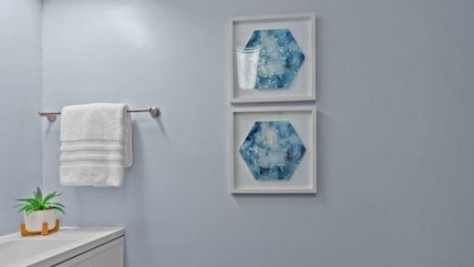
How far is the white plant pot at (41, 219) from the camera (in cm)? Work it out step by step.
Edge pixels: (22, 221), (58, 218)
Actual size ≈ 15.5 cm
Size in pixels = √((58 − 22)² + (221 − 218)²) = 36 px
Focal length ≈ 370 px
Depth = focal length × actual size ÷ size in pixels = 370 × 15.5 ÷ 36 = 159.3 cm
